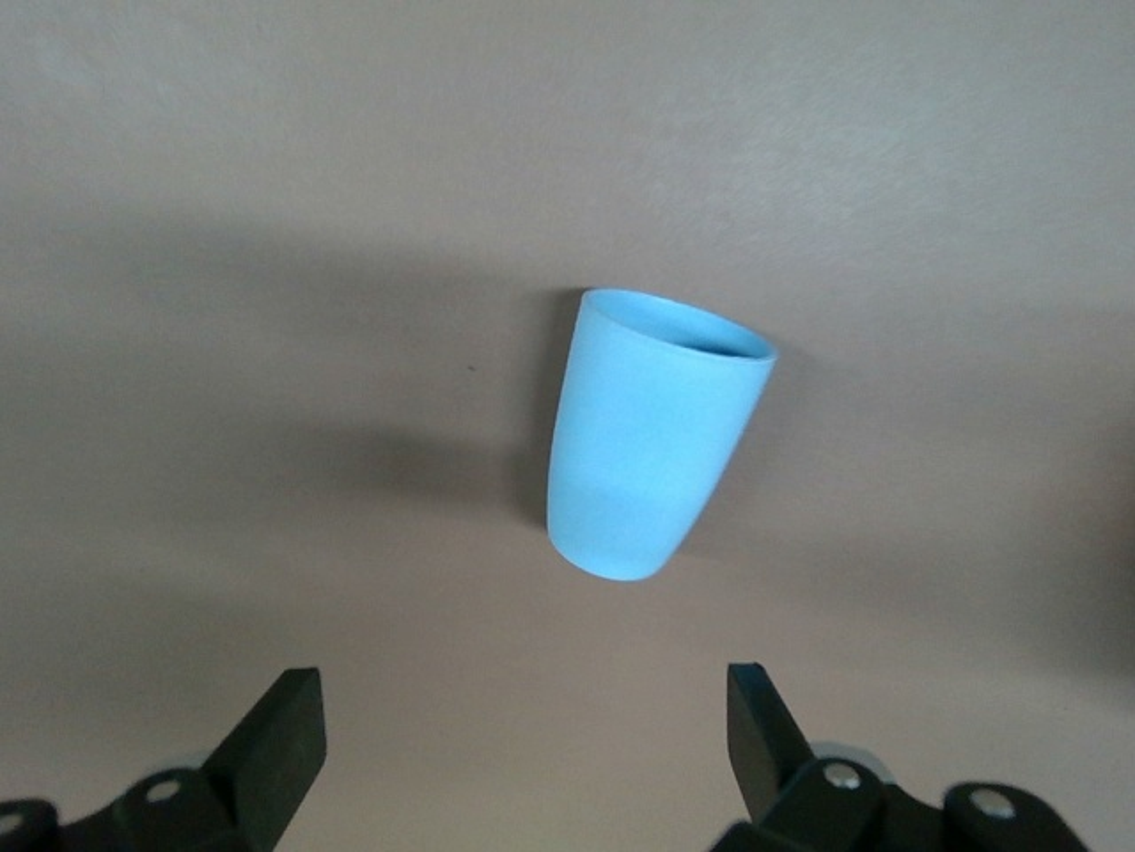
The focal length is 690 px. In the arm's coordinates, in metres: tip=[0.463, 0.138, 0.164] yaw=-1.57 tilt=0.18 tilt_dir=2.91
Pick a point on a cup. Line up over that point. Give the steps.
Cup: pixel (653, 437)
Going straight down, the gripper lands at: (553, 499)
Error right in the image ≈ 0.037 m
Error up in the image ≈ 0.031 m
Image right, in the arm's axes = (cos(yaw), sin(yaw)) = (cos(-1.57), sin(-1.57)) = (0.001, -1.000)
Image up, in the arm's axes = (-sin(yaw), cos(yaw)) = (1.000, 0.001)
Move = error right * image right + error up * image up = 0.037 * (0.001, -1.000) + 0.031 * (1.000, 0.001) = (0.031, -0.037) m
Goal = tip + move = (0.463, 0.138) + (0.031, -0.037) = (0.494, 0.101) m
Length of the move = sqrt(0.031^2 + (-0.037)^2) = 0.048 m
Lined up to begin with (within 0.02 m)? 0.048 >= 0.02, so no
